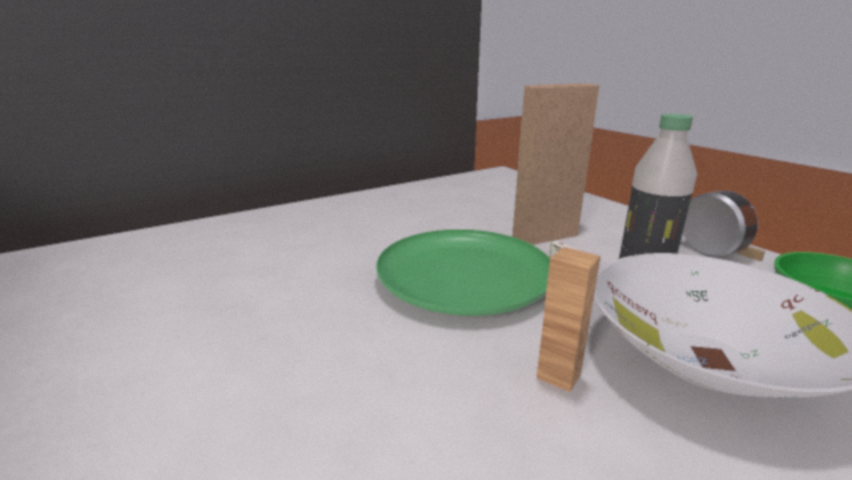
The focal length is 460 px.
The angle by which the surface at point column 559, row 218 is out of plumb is 0 deg.
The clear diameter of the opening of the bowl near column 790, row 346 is 20 cm.
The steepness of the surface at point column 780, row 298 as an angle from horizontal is 45 deg.
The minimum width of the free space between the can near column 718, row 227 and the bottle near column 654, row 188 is 10 cm.
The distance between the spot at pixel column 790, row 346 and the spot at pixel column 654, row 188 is 19 cm.
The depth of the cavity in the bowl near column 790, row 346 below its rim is 6 cm.
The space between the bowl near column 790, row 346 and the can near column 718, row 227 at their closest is 13 cm.
